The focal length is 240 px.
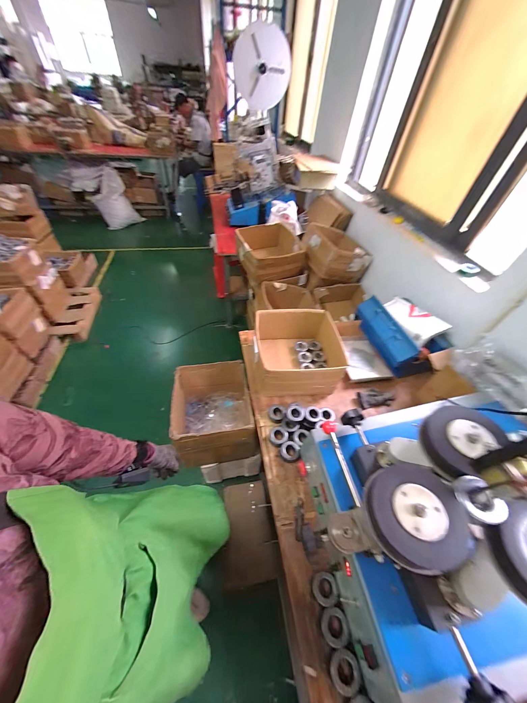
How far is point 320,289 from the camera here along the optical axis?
145.8cm

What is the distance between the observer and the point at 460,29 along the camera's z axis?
0.952 metres

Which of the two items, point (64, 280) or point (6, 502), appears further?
point (64, 280)

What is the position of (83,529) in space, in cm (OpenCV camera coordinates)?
(-18.6, 18.4, 24.9)

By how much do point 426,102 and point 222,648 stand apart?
2464mm

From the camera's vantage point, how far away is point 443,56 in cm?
101.0

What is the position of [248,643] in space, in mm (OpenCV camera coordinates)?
(-57, 1139, 941)

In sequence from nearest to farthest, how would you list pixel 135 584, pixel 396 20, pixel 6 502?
pixel 6 502, pixel 135 584, pixel 396 20

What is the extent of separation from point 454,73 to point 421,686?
194.6 centimetres

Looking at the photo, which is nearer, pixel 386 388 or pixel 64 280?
pixel 386 388

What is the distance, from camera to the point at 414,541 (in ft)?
1.124

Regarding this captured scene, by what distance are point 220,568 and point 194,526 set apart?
744 mm

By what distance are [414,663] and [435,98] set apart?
1913mm

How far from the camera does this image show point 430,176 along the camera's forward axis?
4.378 ft

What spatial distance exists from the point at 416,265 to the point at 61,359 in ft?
7.676

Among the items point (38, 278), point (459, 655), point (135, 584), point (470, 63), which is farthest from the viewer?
point (38, 278)

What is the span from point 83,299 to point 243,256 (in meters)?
1.583

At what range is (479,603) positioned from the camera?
376 mm

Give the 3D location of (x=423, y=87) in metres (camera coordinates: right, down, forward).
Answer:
(0.718, -1.181, 1.082)

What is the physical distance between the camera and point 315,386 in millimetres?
920

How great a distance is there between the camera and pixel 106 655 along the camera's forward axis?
25.4 cm

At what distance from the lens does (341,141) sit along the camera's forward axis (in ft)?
5.791

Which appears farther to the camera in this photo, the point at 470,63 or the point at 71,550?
the point at 470,63
